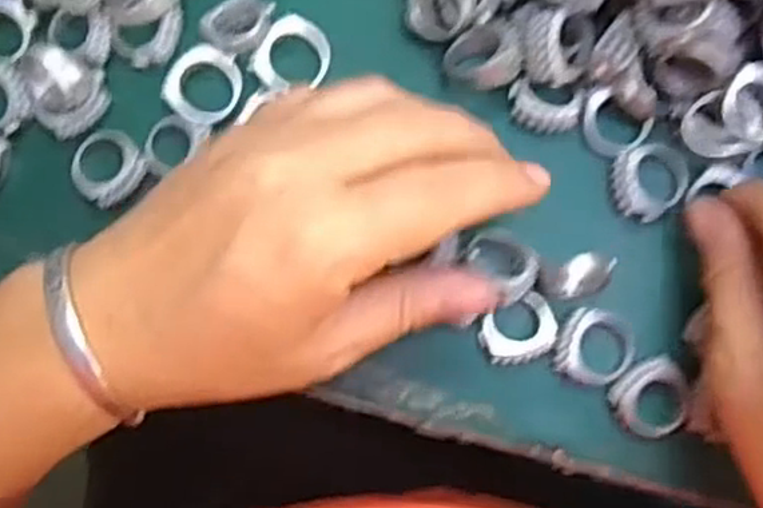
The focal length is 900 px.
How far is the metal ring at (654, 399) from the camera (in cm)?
29.0
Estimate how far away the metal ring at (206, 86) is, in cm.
30.4
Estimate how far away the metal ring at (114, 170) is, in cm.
30.6
